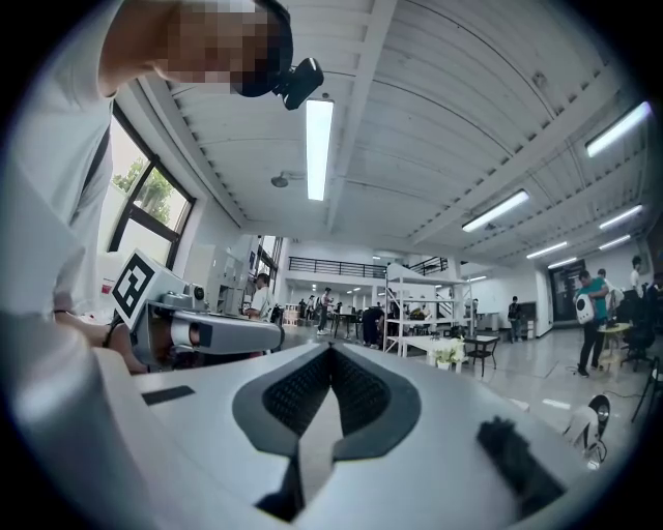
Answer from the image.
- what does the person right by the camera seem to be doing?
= working with hand-held grippers
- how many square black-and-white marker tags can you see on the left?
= one
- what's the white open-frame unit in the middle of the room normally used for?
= storing things on shelves
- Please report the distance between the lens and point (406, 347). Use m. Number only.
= 2.39
